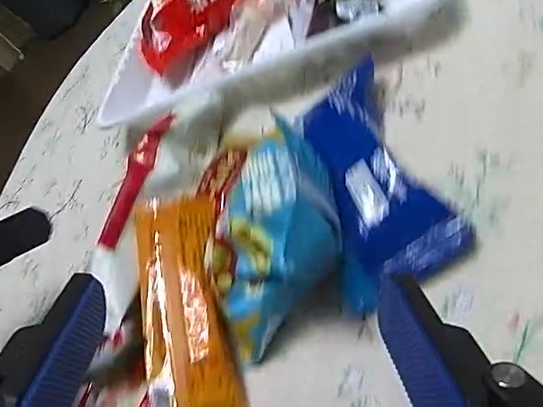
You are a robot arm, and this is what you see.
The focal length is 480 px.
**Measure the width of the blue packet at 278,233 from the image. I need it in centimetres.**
4.8

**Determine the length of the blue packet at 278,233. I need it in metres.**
0.072

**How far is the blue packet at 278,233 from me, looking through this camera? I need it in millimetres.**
171

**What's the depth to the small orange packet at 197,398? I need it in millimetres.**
185

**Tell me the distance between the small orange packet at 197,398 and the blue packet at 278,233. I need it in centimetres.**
8.3

